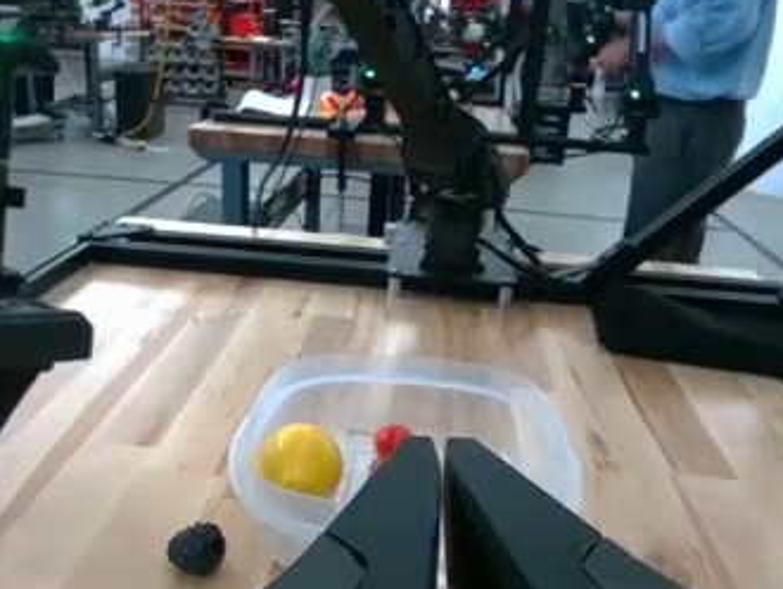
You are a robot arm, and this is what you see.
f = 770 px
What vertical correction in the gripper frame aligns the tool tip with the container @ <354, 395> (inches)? Move the gripper 6.1 inches down.
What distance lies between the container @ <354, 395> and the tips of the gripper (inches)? Distance is 16.3 inches.
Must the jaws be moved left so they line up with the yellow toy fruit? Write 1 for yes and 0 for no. 1
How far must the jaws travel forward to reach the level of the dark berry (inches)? 8.1 inches forward.
